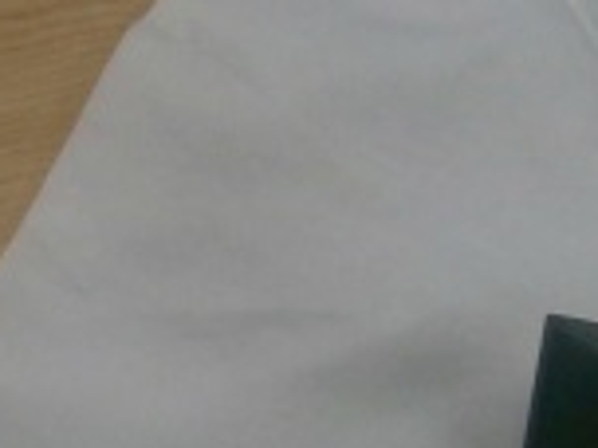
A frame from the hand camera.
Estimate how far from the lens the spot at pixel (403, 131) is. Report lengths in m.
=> 0.134 m
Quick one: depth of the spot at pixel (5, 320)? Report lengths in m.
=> 0.108 m
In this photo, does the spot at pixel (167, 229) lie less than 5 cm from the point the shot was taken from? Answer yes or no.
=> no
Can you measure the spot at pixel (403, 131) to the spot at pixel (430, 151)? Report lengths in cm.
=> 0.5 cm
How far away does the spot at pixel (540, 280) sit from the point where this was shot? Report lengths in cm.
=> 12.6 cm
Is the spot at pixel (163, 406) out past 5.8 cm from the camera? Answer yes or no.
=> yes
